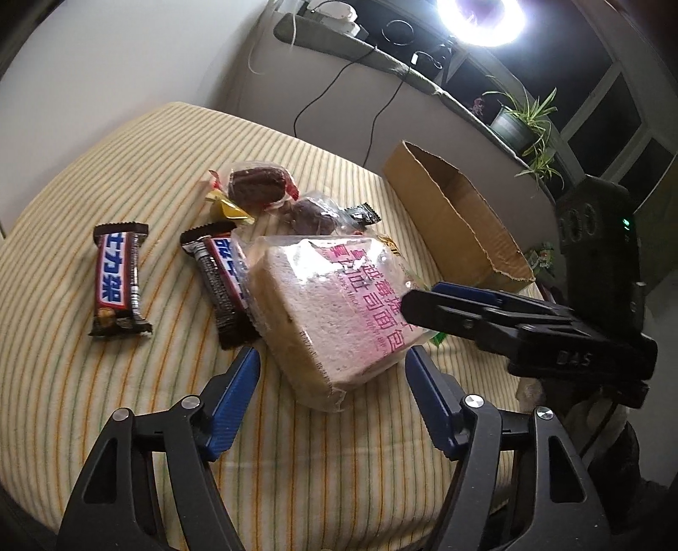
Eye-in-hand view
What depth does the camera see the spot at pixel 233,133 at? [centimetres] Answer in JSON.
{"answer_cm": 26.3}
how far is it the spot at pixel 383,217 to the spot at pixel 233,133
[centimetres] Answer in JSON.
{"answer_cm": 21.2}
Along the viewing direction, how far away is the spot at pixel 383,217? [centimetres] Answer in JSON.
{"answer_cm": 29.9}
